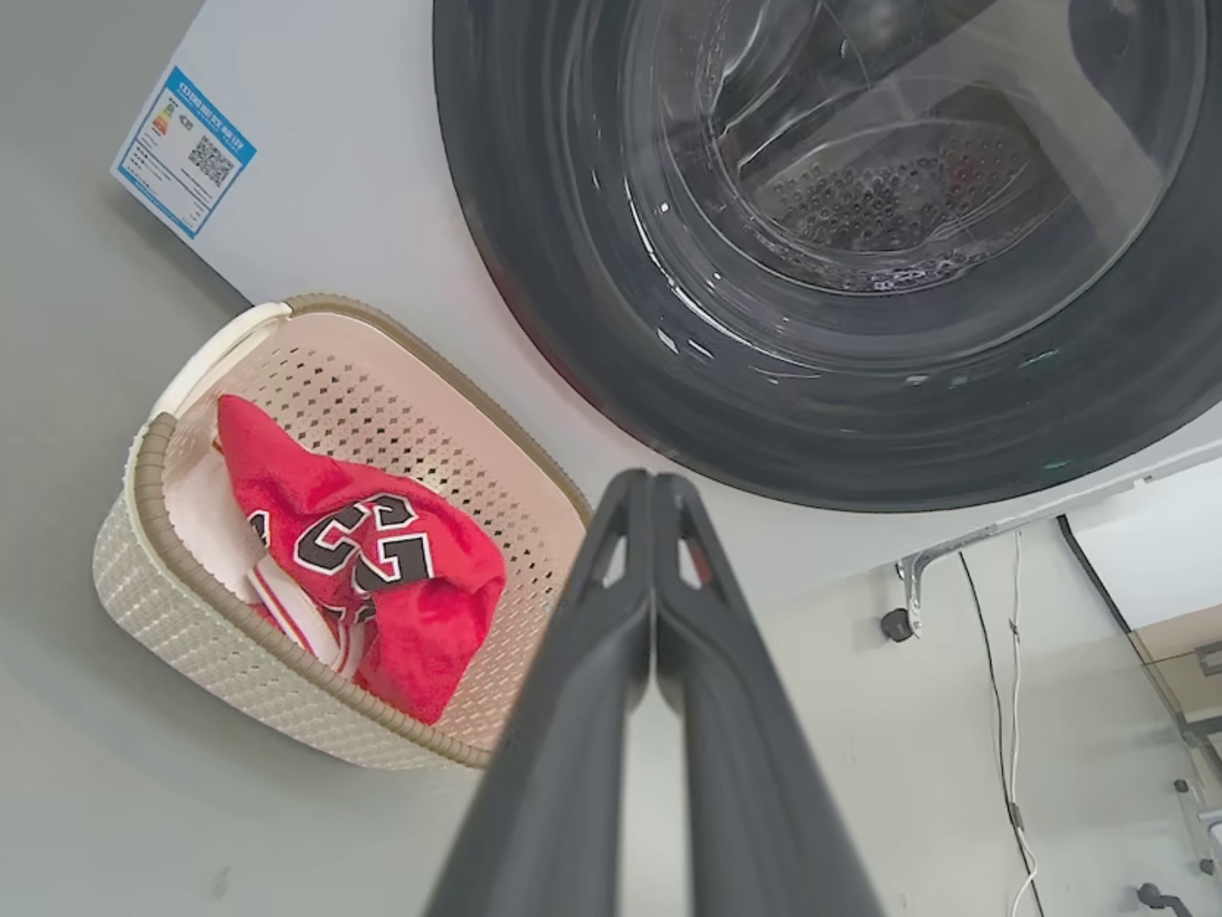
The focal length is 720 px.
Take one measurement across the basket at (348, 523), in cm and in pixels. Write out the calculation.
Physical size: about 24.2 cm
Endpoints: (253, 716), (434, 353)
Size in pixels = sqrt((434 - 253)^2 + (716 - 353)^2) = 406 px
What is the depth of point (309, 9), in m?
0.397
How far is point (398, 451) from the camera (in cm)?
53.5
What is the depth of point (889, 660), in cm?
126.4
